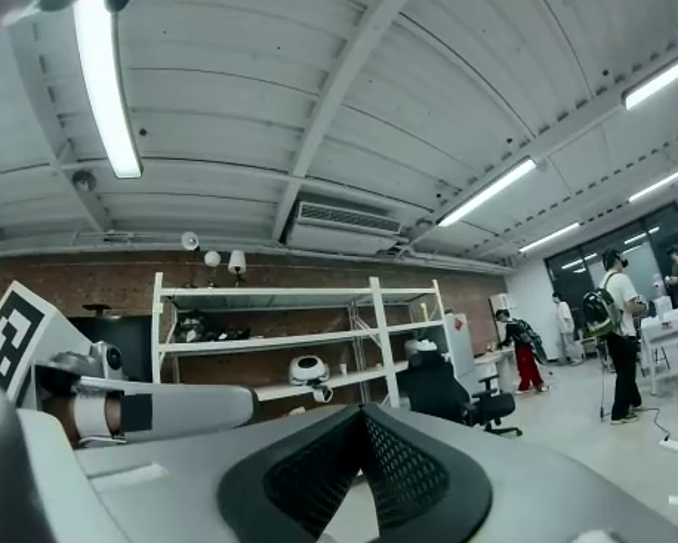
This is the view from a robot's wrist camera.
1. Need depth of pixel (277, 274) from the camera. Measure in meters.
2.62 m
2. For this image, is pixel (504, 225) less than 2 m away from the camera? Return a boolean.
false
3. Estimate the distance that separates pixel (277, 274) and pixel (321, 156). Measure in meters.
1.40 m
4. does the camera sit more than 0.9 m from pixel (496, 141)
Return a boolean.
true
